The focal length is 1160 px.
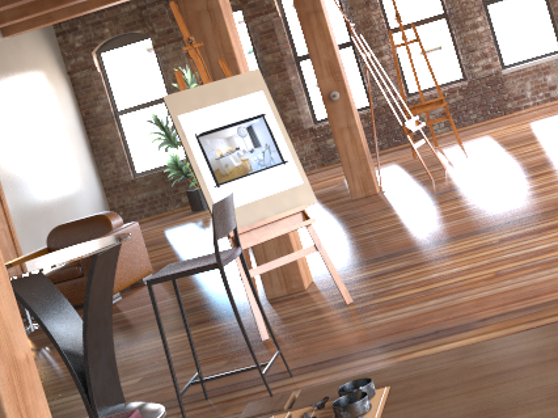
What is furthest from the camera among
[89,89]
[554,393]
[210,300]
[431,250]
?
[89,89]

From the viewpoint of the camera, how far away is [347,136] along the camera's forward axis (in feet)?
40.7

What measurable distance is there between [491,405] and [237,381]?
3.52m

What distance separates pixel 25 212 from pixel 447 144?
18.4 ft

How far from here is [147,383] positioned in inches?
271

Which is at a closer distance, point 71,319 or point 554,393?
point 554,393

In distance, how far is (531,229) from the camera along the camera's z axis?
7803 millimetres

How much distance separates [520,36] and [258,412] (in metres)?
14.1

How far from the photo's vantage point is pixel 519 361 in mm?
3088

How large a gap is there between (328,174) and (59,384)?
9176 millimetres

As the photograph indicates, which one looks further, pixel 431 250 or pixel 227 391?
pixel 431 250

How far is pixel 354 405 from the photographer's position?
3.03 m

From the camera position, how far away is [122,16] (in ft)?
57.9

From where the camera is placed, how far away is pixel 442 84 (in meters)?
17.1

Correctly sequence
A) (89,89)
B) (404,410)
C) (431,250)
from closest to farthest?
1. (404,410)
2. (431,250)
3. (89,89)

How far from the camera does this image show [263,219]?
7206mm

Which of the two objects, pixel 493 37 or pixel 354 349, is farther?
pixel 493 37

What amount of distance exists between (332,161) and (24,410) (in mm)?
13598

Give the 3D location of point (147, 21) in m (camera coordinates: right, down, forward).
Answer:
(-2.00, -2.84, 17.60)

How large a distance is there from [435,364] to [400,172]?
35.0 ft

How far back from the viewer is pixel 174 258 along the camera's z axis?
40.3 feet

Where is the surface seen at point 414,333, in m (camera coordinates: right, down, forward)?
(0.70, 0.64, 6.05)

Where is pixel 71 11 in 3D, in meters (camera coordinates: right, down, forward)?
(-2.82, -2.70, 15.85)
